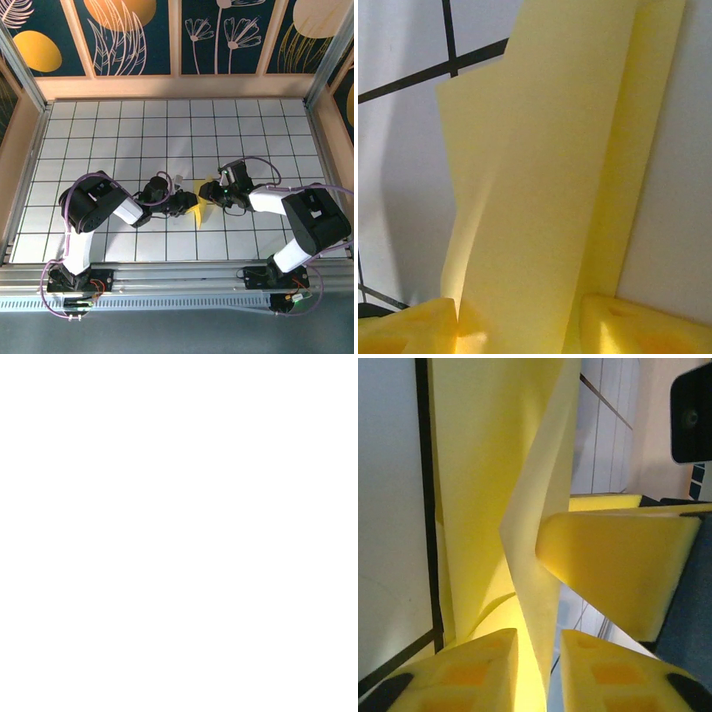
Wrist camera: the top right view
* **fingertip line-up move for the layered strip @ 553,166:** 0.9 cm right / 4.0 cm up.
